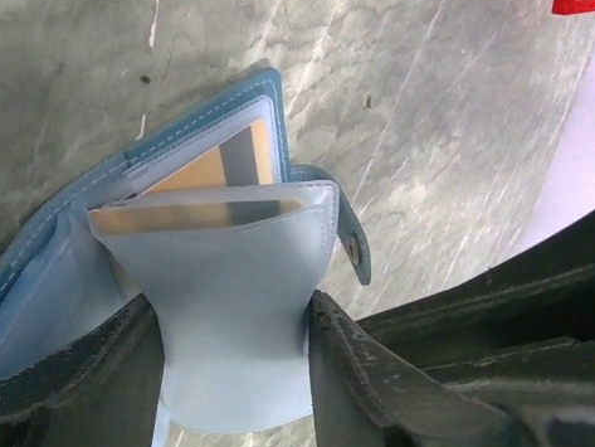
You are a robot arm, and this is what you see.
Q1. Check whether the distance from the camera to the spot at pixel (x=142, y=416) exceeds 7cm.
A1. Yes

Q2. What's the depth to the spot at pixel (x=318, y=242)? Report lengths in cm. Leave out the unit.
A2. 13.3

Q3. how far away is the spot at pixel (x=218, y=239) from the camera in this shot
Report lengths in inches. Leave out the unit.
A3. 4.8

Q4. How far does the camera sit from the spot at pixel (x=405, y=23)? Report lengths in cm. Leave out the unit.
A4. 23.3

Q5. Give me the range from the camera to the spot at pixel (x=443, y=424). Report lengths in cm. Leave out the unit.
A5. 6.3

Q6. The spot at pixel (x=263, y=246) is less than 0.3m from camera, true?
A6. Yes

